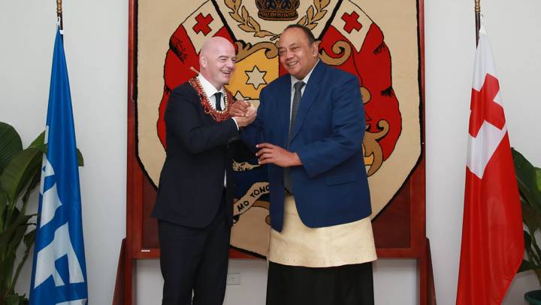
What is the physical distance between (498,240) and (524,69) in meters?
1.20

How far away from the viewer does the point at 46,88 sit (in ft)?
10.8

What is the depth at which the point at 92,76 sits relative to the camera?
10.7 ft

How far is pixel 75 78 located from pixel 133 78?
0.39m

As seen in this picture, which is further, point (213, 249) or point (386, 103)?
point (386, 103)

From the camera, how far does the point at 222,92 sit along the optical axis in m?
2.39

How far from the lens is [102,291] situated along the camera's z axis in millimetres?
3318

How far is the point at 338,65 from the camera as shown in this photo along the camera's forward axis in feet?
10.5

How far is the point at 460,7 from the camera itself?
3.29 m

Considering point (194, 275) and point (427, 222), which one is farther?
point (427, 222)

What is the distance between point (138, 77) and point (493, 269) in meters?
2.18

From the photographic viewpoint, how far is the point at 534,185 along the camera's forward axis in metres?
2.83

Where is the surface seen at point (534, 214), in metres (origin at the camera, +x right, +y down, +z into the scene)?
(1.44, 0.34, 2.98)

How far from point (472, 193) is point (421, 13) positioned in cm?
112

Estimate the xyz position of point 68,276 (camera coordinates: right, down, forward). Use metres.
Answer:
(-1.04, 0.64, 2.82)

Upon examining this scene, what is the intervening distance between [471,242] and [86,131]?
88.9 inches

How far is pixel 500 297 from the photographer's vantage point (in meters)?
2.69

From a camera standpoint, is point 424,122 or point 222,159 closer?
point 222,159

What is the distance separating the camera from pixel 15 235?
295 cm

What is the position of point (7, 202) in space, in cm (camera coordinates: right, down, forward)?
(-140, 26, 290)

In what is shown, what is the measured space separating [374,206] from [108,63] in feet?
5.90
